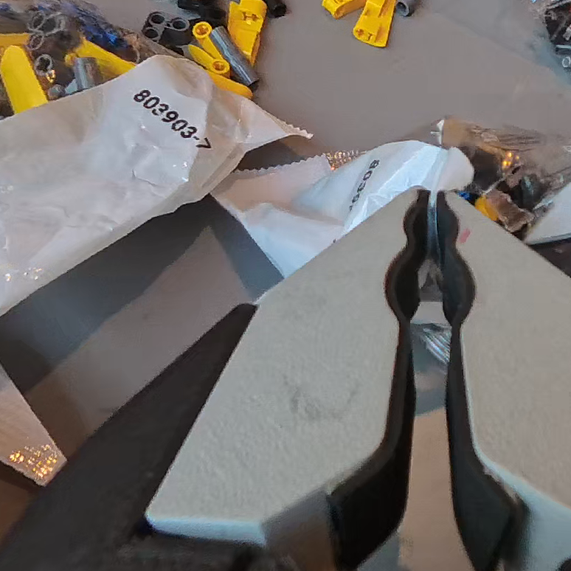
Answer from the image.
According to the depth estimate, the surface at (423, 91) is 24.8cm from the camera.
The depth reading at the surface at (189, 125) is 18.9cm.
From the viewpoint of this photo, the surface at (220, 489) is 7.3cm away.
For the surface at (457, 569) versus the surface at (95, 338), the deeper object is the surface at (95, 338).
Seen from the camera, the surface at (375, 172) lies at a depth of 18.2cm.
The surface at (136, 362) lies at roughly 19.8cm from the camera.
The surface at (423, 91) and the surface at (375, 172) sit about 8.8cm from each other.
